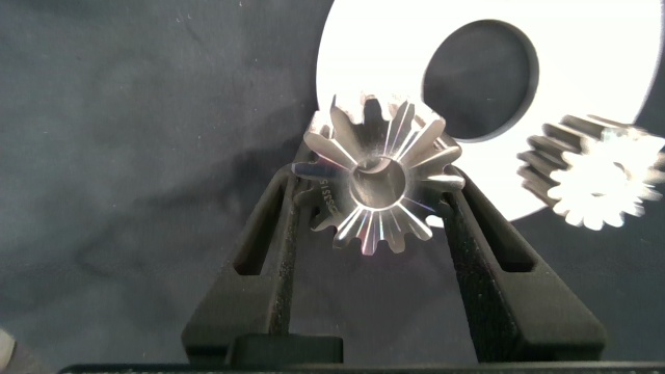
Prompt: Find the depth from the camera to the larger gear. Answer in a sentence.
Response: The estimated depth of the larger gear from the camera is 10.5 centimetres.

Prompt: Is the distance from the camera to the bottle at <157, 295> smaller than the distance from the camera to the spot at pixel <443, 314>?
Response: I don't see a bottle.

